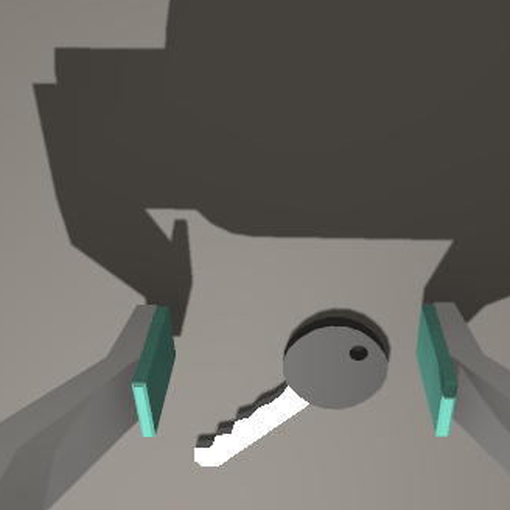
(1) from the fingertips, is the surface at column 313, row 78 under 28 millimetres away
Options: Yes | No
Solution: No
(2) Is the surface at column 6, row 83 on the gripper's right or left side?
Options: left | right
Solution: left
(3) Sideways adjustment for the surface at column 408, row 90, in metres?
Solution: 0.019 metres to the right
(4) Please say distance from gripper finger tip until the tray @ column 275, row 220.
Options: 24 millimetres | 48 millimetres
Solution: 24 millimetres
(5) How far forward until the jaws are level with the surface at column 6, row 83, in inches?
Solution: 0.3 inches
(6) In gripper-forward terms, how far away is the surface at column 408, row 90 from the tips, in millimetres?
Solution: 5 millimetres
